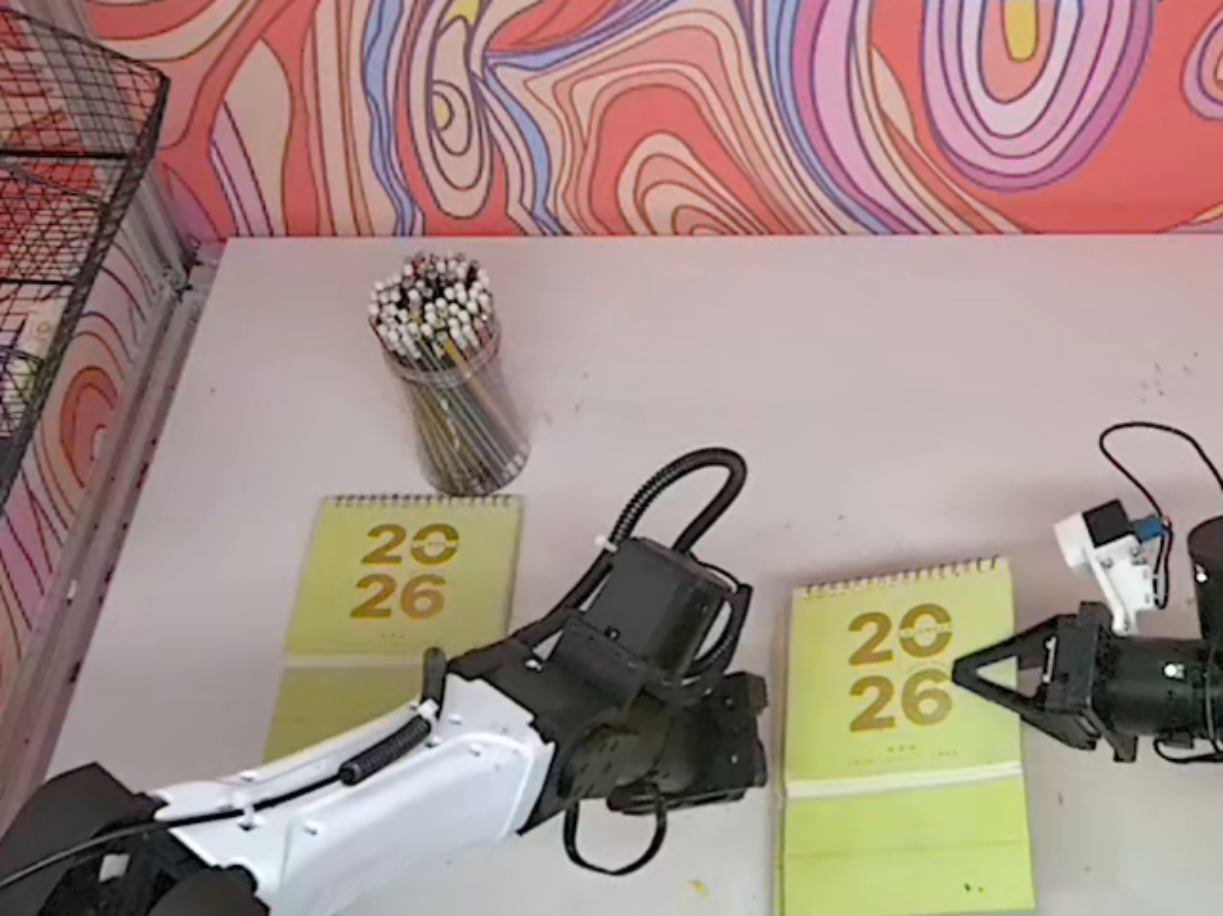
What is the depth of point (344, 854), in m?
0.50
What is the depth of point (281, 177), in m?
1.21
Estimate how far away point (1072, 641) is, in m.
0.81
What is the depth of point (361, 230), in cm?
125.3
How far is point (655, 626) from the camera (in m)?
0.70
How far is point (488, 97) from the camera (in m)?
1.15
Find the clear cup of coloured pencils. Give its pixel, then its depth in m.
(435, 323), 0.928 m
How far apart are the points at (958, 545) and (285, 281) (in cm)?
63.9
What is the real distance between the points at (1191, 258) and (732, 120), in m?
0.43
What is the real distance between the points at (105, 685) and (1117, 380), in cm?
79.7
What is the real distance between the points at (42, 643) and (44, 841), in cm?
65.6
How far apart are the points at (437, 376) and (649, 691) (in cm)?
31.7
